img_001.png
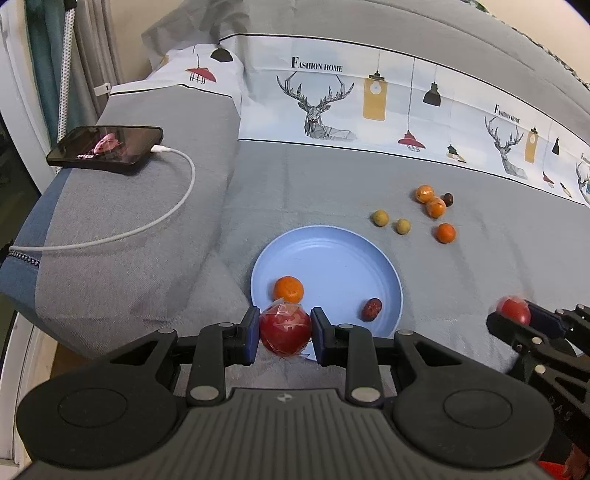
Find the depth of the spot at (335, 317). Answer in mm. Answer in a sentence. The distance from the camera to the spot at (335, 317) is 336 millimetres.
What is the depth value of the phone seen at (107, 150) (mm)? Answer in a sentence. The depth of the phone seen at (107, 150) is 249 millimetres.
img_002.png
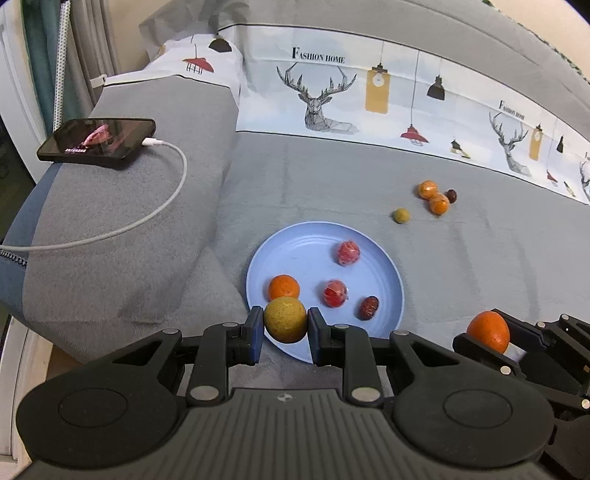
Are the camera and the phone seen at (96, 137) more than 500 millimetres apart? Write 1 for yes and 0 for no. 0
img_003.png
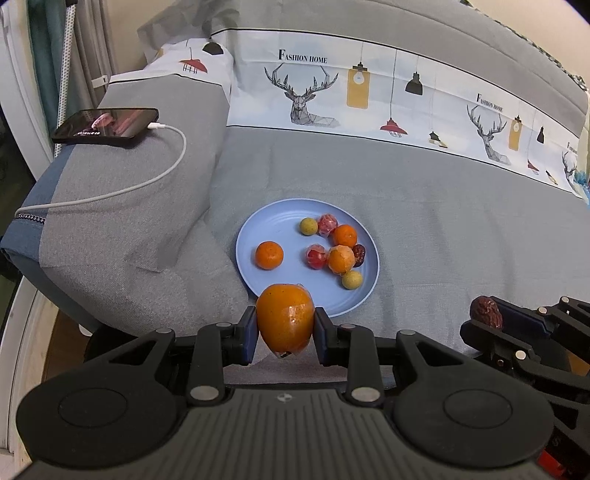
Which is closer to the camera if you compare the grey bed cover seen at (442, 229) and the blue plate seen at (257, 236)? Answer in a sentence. Between the grey bed cover seen at (442, 229) and the blue plate seen at (257, 236), the one that comes first in depth is the blue plate.
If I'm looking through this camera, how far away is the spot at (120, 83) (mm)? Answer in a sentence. Measured from the camera, the spot at (120, 83) is 366 millimetres away.
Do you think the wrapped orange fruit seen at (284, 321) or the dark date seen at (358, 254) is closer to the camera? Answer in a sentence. Comparing the wrapped orange fruit seen at (284, 321) with the dark date seen at (358, 254), the nearer to the camera is the wrapped orange fruit.
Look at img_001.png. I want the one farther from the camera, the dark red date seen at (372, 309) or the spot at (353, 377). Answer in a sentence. Between the dark red date seen at (372, 309) and the spot at (353, 377), the object deeper in the scene is the dark red date seen at (372, 309).
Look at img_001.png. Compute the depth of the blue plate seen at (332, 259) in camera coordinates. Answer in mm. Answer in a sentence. The distance from the camera to the blue plate seen at (332, 259) is 386 millimetres.
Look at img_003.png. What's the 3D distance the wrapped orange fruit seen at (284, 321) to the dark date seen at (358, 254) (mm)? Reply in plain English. Straight-line distance, the wrapped orange fruit seen at (284, 321) to the dark date seen at (358, 254): 269 millimetres.
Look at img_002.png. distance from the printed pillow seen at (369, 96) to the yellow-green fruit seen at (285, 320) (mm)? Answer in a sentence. The 3D distance between the printed pillow seen at (369, 96) and the yellow-green fruit seen at (285, 320) comes to 635 millimetres.
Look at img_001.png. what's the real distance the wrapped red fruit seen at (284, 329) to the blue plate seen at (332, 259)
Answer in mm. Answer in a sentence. Taking depth into account, the wrapped red fruit seen at (284, 329) and the blue plate seen at (332, 259) are 267 millimetres apart.
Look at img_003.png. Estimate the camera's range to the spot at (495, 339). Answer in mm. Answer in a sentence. The distance between the camera and the spot at (495, 339) comes out to 121 millimetres.
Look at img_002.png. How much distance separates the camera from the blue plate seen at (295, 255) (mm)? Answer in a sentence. The camera sees the blue plate seen at (295, 255) at a depth of 366 millimetres.
